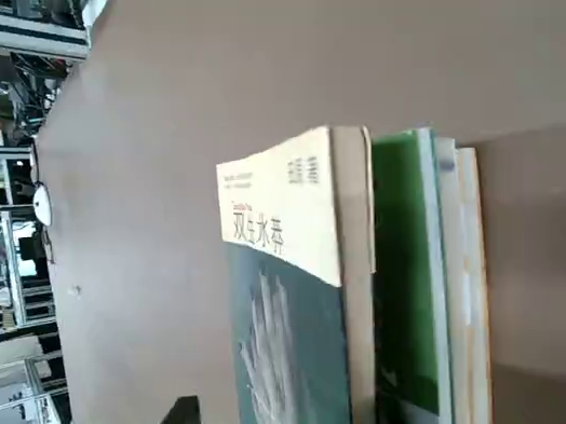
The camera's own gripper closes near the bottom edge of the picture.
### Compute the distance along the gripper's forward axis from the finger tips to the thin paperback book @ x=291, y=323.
3.4cm

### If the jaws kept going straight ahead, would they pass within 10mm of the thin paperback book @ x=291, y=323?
no

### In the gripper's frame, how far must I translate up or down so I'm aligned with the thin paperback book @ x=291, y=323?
up by 2.2cm

